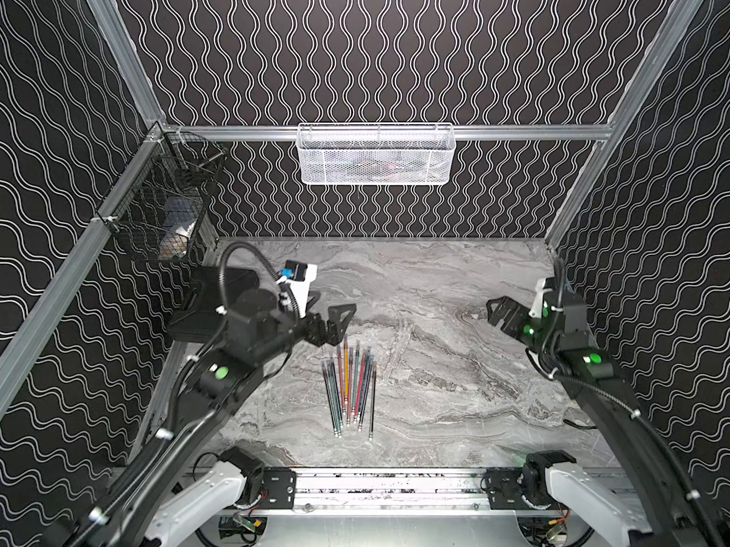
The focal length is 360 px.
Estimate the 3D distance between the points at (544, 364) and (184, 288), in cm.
98.9
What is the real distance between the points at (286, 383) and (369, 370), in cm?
21.5
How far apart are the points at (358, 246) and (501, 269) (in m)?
0.48
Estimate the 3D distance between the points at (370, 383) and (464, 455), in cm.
26.9
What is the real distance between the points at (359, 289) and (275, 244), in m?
0.35
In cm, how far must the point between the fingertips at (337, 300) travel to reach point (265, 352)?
18.8
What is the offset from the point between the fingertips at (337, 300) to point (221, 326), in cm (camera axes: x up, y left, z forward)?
-2.7, 15.4, -17.7
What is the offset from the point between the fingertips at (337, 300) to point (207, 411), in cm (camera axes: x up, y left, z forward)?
-12.9, 15.1, -23.2
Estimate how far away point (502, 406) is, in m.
0.88
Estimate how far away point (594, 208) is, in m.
1.05
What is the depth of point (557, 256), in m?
1.25
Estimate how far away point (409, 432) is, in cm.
83.9
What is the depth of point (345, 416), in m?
0.86
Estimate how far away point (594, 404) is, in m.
0.51
